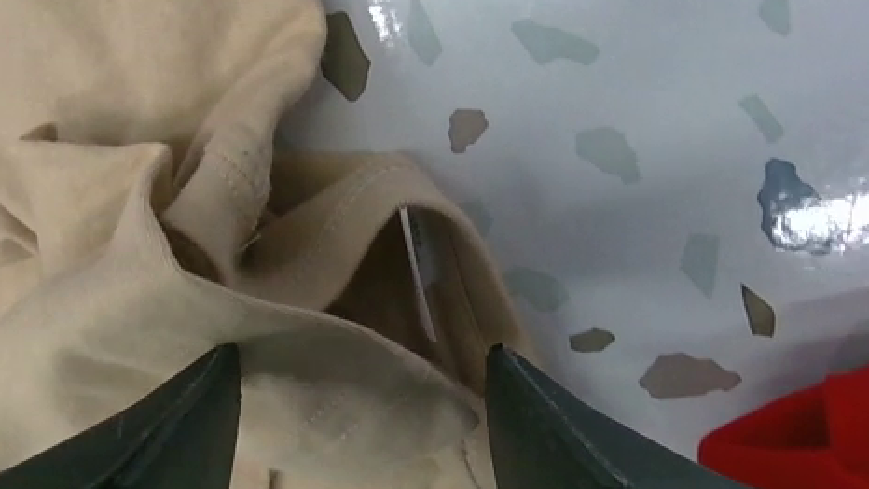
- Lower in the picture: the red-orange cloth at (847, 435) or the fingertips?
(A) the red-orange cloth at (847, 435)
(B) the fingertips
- (A) the red-orange cloth at (847, 435)
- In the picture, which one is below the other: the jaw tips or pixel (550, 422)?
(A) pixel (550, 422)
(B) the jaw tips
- (A) pixel (550, 422)
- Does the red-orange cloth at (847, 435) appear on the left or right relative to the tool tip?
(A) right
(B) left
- (A) right
